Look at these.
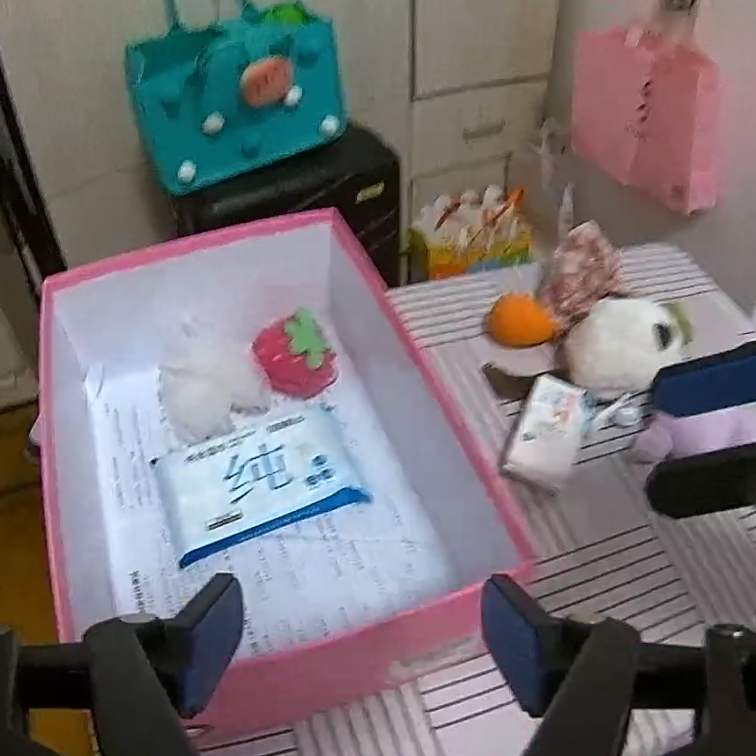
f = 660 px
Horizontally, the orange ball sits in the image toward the right.
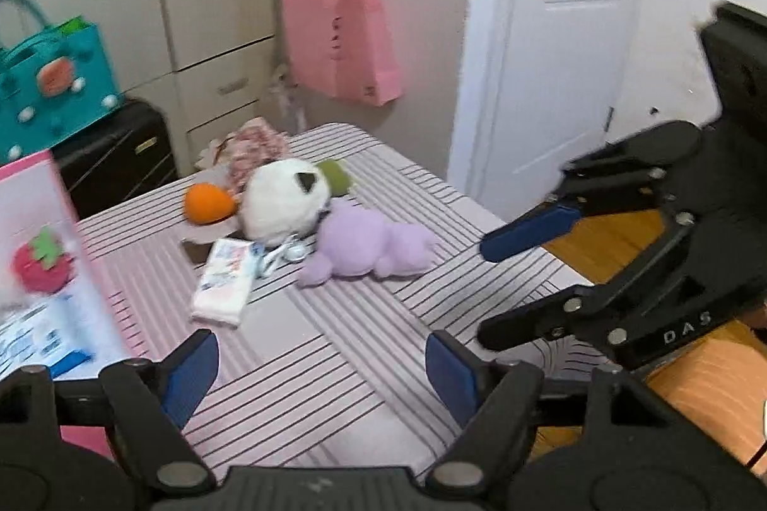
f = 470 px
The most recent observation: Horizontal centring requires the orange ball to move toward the right.
